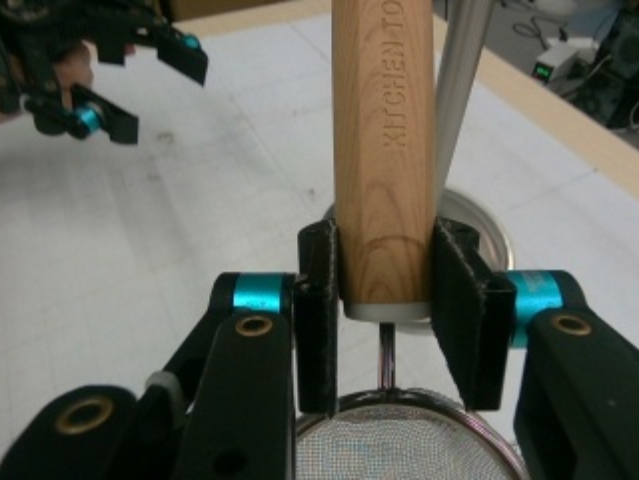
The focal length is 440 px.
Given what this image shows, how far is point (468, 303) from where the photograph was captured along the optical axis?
73 mm

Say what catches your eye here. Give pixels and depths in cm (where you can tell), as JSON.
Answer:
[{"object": "handle", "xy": [386, 151], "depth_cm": 8.5}, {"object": "mesh bowl", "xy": [406, 445]}]

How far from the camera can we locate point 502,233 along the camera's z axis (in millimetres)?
327

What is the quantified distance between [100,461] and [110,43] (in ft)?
1.089

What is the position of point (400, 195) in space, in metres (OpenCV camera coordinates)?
(0.016, -0.009, 0.085)

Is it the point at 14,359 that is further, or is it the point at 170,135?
the point at 170,135

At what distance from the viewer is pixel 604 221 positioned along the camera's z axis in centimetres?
34.2

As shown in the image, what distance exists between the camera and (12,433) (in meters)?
0.247

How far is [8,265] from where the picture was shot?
0.322 metres

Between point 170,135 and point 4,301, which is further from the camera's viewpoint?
point 170,135

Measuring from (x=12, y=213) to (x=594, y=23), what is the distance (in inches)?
100.67

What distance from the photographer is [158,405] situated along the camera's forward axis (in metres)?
0.059

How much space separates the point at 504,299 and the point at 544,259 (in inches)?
11.33

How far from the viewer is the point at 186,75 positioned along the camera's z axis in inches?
12.57

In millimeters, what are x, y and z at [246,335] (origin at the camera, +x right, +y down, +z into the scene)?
(-11, 14, 66)

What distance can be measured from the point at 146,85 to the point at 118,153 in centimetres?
11.3

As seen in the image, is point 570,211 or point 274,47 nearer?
point 570,211

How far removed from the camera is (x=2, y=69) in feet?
0.818
